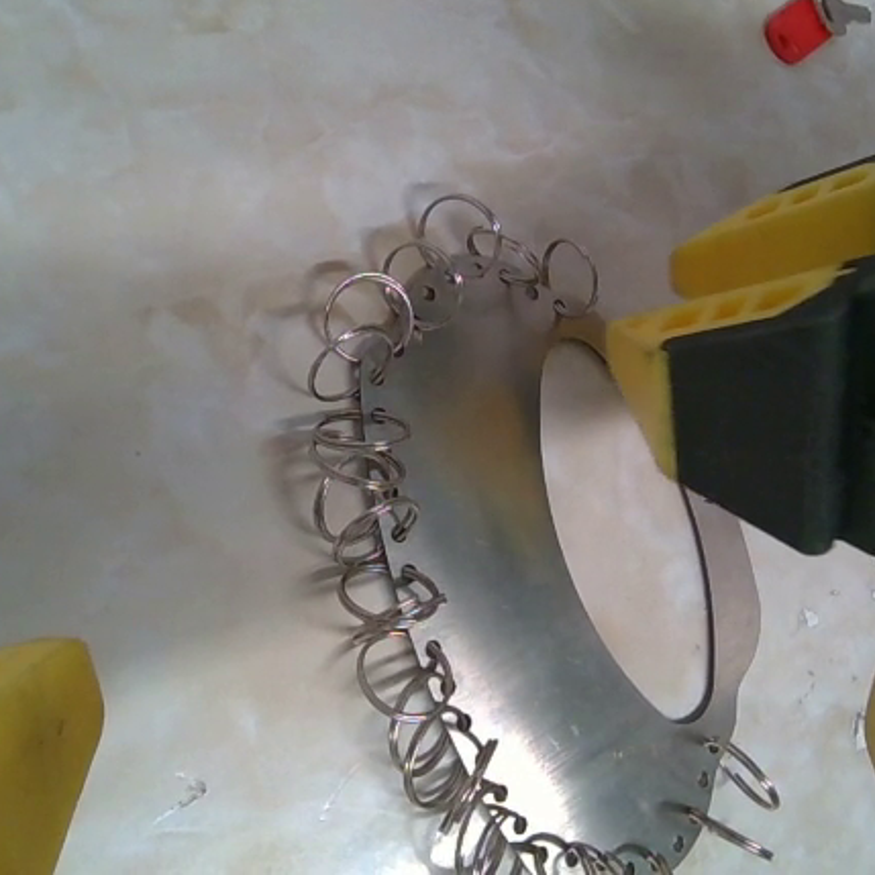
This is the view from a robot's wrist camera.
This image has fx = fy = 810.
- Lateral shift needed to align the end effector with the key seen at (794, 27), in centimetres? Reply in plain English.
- Roughly 13.0 centimeters right.
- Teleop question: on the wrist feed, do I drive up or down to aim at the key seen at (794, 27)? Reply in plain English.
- Shift up, then it points at the key seen at (794, 27).
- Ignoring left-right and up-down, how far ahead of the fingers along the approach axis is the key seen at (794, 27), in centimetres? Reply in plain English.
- Close to 29.9 centimeters.
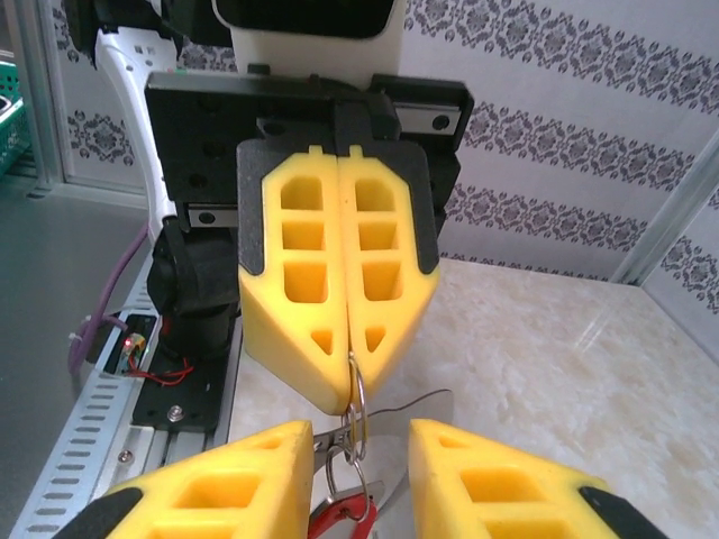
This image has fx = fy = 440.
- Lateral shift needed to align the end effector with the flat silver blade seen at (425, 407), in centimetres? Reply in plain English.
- Roughly 7.0 centimeters right.
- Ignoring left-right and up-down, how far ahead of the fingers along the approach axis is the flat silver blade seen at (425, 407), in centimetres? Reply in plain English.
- Close to 28.9 centimeters.
